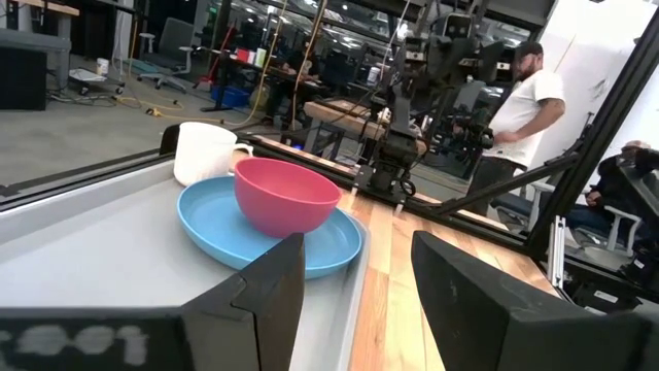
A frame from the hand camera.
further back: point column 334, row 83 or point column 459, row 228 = point column 334, row 83
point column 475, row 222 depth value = 79 cm
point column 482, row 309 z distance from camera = 7 cm
